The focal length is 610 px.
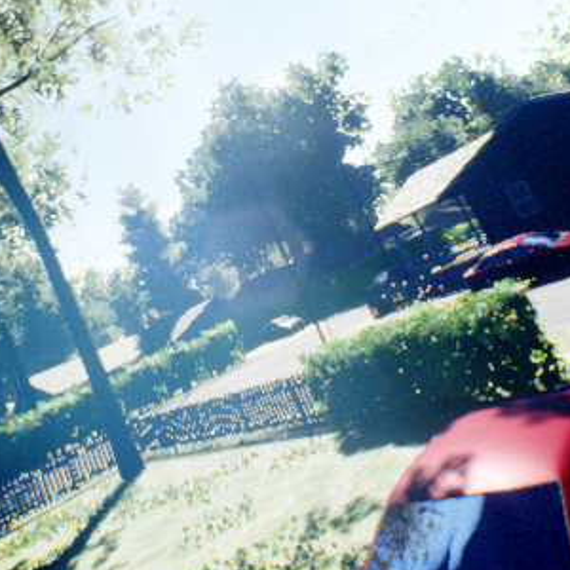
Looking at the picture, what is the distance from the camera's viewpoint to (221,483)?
48.1ft

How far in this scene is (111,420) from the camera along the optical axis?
20443mm

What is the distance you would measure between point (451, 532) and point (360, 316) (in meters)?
37.5

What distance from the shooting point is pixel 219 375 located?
43.2 meters

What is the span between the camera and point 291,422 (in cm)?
1710

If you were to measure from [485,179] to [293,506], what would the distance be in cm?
2356

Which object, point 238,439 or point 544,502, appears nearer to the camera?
point 544,502

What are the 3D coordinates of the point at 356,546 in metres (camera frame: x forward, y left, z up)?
(8.66, -0.81, -3.17)

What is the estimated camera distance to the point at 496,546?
4066mm

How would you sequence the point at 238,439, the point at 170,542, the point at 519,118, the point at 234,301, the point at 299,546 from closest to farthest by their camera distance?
the point at 299,546, the point at 170,542, the point at 238,439, the point at 519,118, the point at 234,301

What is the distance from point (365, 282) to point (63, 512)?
1689 inches

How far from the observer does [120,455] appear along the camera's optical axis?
66.9 ft

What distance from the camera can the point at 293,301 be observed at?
2598 inches

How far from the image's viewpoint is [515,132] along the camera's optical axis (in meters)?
28.9

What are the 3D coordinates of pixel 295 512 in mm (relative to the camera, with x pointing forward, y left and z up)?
(10824, -72, -3523)

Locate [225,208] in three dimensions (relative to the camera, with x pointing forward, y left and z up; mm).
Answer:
(76775, 7867, 10077)

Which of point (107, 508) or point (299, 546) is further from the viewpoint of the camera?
point (107, 508)

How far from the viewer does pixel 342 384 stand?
13.7 metres

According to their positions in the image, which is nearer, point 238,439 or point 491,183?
point 238,439

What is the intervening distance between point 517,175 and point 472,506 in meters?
27.8

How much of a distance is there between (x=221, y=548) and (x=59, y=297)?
12.3m

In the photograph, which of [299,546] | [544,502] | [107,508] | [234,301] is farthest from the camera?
[234,301]

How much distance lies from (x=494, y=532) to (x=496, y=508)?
0.54ft
